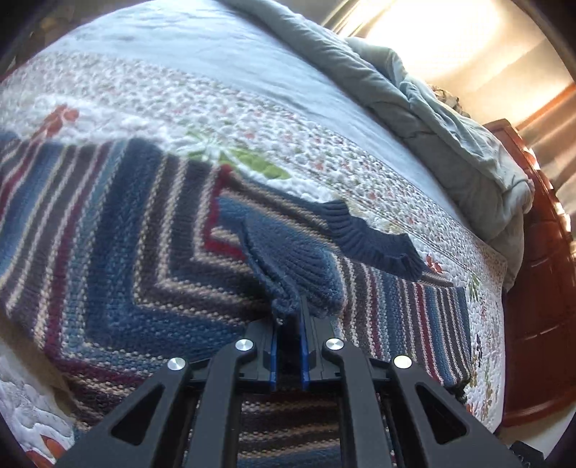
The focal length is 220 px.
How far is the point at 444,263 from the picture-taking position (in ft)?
1.20

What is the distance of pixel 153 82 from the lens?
0.685ft

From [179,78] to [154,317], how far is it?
1.119ft

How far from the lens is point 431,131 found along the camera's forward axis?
0.49m

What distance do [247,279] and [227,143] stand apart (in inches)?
6.37

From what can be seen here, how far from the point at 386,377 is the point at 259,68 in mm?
545

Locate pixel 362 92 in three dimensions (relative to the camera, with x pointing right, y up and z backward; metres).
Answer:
(0.223, 0.453, -0.513)

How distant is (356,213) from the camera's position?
0.28m

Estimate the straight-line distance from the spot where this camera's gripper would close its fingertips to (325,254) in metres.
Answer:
0.08

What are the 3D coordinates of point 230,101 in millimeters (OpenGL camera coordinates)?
(-85, 212, -269)

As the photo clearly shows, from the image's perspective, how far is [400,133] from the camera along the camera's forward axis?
0.54m

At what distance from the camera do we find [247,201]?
0.623 feet

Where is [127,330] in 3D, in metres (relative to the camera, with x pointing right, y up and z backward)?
(-0.092, -0.049, -0.096)

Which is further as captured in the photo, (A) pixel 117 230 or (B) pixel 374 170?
(B) pixel 374 170

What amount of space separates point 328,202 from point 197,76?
0.979 feet

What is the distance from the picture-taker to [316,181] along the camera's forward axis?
27.2 cm

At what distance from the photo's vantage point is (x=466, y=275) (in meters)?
0.41

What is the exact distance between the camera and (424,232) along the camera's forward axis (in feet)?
1.20

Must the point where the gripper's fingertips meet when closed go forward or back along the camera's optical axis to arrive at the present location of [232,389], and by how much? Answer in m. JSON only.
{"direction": "back", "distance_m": 0.074}

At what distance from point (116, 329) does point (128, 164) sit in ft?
0.39

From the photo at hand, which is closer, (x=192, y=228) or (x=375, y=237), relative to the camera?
(x=192, y=228)

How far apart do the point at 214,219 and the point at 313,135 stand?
245 mm

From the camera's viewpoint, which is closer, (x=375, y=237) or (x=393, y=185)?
(x=375, y=237)

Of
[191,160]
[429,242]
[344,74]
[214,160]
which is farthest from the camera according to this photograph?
[344,74]

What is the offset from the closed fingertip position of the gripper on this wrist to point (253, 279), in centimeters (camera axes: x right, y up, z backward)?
(-2.4, 1.0, -3.0)

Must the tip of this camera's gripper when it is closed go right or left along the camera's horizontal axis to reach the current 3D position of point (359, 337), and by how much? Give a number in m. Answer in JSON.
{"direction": "right", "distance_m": 0.064}

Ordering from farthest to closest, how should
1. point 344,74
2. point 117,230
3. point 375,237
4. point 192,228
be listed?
point 344,74 → point 375,237 → point 192,228 → point 117,230
